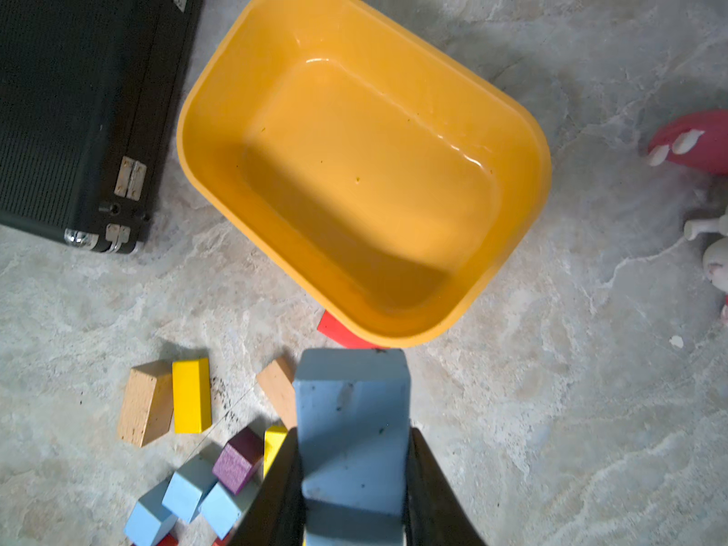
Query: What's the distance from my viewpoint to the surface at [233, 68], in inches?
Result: 9.2 in
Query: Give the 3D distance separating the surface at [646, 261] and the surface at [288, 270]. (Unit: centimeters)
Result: 25.5 cm
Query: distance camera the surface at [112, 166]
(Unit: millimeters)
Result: 246 mm
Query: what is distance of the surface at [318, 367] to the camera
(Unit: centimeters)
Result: 7.7 cm
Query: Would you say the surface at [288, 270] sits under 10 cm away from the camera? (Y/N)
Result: N
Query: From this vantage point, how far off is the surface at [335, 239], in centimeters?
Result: 26.3 cm
